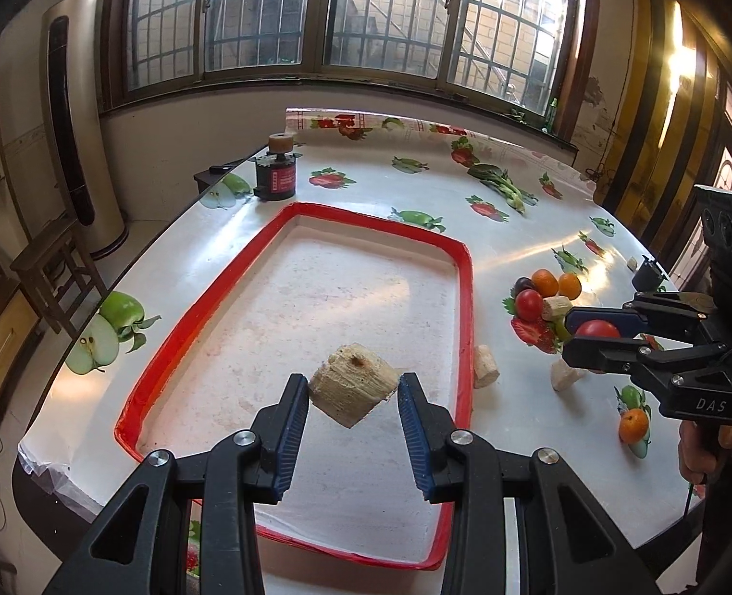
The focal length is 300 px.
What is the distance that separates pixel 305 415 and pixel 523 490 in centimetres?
8.5

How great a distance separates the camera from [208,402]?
17.4cm

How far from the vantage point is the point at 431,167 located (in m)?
0.580

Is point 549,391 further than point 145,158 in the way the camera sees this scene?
No

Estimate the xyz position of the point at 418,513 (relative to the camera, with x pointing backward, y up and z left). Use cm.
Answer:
(-14.3, -13.1, -3.4)

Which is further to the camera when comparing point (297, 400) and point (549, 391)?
point (549, 391)

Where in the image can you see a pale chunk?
(353,383)

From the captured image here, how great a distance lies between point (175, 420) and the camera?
0.520ft

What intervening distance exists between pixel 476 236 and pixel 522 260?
7.4 cm

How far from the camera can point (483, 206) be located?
470mm

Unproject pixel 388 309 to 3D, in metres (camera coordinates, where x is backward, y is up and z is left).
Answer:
(-0.262, -0.010, -0.020)

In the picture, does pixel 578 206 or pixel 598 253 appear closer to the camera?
pixel 598 253

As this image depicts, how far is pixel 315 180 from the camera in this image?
449mm

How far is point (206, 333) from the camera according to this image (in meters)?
0.214

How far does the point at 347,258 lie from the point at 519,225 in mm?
325

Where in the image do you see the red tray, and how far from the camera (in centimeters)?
[466, 297], 26.0 centimeters

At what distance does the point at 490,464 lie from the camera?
66 mm

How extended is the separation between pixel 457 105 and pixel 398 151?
82.4 centimetres

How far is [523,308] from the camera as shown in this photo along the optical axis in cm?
27.2
